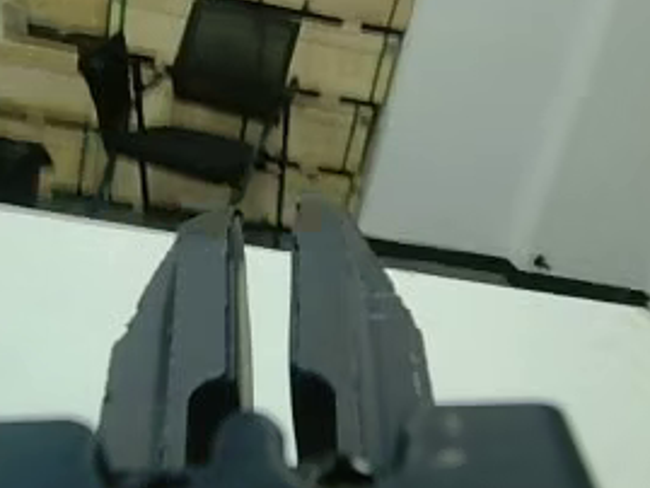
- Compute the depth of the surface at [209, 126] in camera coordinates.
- Its depth is about 2.56 m.
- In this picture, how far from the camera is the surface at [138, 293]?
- Approximately 0.52 m.
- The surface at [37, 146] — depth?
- It's roughly 2.42 m from the lens.
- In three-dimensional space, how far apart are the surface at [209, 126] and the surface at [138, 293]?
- Best guess: 2.11 m.
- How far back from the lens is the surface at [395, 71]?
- It's roughly 2.61 m from the lens.
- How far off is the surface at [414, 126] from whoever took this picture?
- Close to 2.60 m.
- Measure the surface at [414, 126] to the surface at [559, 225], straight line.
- About 0.65 m.
